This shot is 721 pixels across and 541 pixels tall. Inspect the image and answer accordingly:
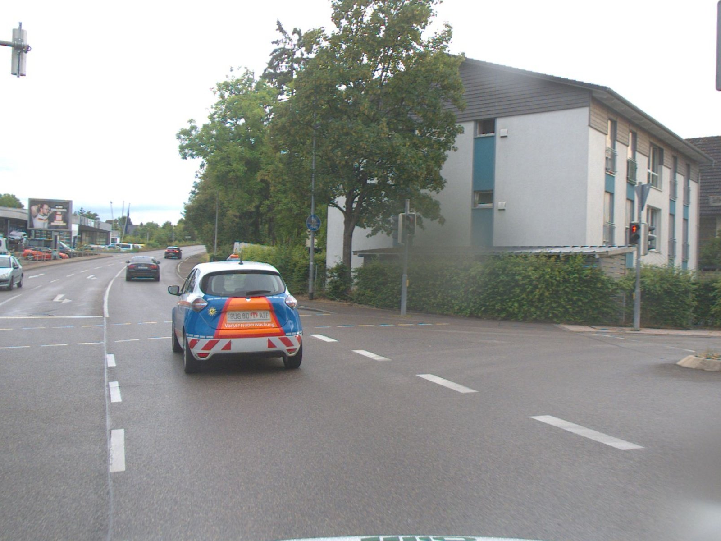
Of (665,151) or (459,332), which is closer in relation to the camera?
(459,332)

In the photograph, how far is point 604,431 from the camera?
6.87m

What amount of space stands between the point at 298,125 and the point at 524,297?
9.91 m

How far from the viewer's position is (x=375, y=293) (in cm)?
2528

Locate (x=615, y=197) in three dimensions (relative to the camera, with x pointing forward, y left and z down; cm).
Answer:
(2994, -1061, -288)

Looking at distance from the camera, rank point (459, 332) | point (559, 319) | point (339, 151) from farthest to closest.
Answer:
point (339, 151) > point (559, 319) > point (459, 332)

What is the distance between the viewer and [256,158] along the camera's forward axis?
179 ft

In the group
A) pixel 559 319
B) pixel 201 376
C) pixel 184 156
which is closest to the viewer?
pixel 201 376

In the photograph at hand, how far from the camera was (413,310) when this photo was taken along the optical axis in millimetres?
24364

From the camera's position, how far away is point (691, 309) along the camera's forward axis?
23029mm

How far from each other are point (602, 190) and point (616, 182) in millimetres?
1708

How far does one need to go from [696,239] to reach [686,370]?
32.3 meters

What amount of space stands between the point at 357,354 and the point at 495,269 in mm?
11471

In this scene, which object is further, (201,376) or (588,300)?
(588,300)

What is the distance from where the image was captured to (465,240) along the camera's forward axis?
30786 mm

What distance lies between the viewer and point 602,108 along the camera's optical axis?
93.1 ft

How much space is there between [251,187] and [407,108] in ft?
97.4

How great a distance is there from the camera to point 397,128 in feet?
98.9

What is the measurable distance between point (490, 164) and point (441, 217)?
3054 millimetres

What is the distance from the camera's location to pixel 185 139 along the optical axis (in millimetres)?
56021

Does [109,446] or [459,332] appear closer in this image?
[109,446]

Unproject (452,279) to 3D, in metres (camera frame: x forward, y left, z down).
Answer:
(23.66, -2.99, 0.27)

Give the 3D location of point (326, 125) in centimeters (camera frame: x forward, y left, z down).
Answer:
(2972, 138, -563)
